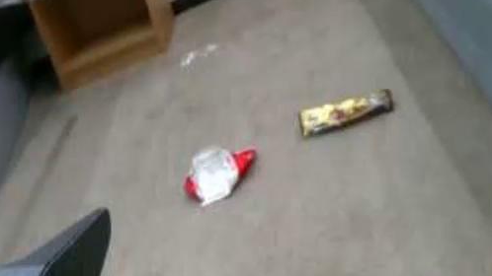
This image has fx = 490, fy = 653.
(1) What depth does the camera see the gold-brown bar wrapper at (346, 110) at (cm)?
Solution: Approximately 105.2 cm.
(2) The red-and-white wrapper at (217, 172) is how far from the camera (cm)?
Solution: Roughly 101.7 cm.
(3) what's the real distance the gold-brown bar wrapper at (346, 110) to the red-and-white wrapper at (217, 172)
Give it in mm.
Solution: I get 292 mm.
